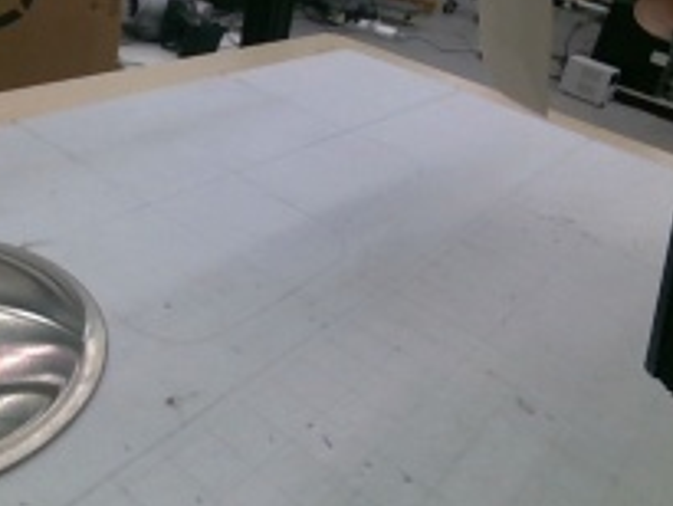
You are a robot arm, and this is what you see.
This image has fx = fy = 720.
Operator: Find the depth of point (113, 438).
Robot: 246 mm
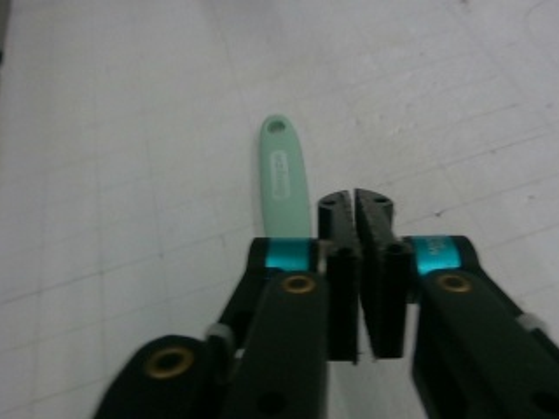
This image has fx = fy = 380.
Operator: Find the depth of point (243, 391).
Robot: 47 mm
